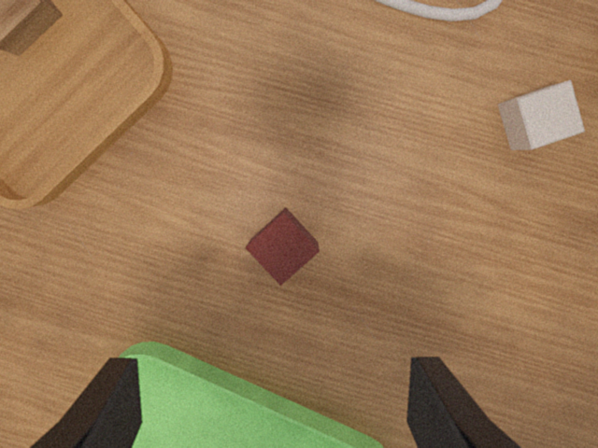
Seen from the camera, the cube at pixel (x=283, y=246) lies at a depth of 29.1 cm.
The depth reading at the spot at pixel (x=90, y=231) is 32.5 cm.
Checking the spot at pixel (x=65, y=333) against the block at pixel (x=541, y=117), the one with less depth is the block at pixel (x=541, y=117).
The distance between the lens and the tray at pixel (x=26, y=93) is 30.9 cm.
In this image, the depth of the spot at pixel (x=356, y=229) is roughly 32.2 cm.
